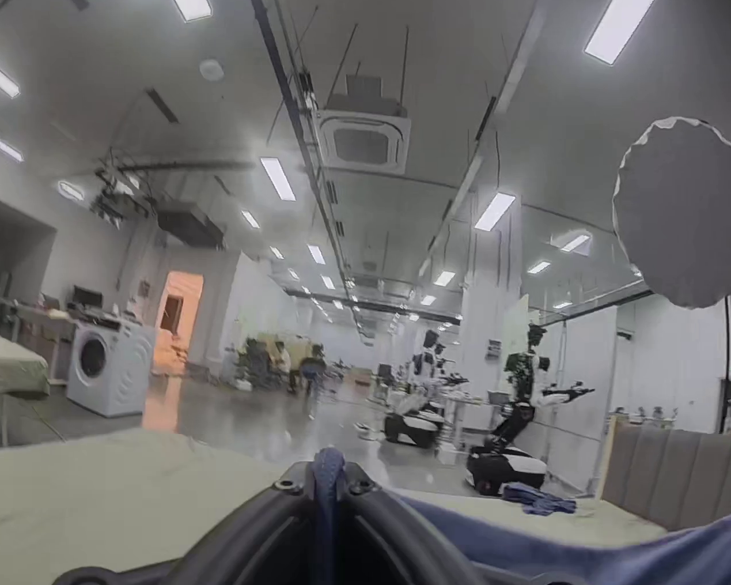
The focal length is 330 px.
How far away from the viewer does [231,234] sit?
7.861 meters

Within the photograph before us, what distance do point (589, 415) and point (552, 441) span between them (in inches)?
30.44

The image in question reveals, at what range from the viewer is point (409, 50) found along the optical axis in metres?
4.054

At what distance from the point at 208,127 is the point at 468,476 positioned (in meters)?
7.651

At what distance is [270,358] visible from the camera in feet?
22.164

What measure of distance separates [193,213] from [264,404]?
4340 mm

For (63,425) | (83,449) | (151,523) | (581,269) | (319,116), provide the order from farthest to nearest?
1. (581,269)
2. (319,116)
3. (63,425)
4. (83,449)
5. (151,523)

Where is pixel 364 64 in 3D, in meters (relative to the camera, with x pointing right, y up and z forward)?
(0.084, 3.647, 4.456)

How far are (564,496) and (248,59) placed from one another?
704.7 cm

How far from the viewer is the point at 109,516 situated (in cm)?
40.0

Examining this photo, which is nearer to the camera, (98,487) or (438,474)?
(98,487)

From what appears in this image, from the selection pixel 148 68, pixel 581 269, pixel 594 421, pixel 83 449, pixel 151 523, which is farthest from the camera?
pixel 581 269

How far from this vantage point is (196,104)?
5.318 m

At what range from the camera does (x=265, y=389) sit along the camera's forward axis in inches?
260.72

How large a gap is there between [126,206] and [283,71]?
583.2 cm

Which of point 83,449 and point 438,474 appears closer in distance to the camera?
point 83,449

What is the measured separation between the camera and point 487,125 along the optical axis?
163.72 inches

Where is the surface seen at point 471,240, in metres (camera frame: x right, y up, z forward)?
(2.441, 1.210, 7.286)

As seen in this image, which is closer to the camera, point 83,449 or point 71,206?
point 83,449

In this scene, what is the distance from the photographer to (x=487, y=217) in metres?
5.057

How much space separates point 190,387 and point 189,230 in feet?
12.444

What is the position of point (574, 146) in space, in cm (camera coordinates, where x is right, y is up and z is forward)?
(377.6, 266.1, 482.3)

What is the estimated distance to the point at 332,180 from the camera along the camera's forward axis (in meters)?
7.674
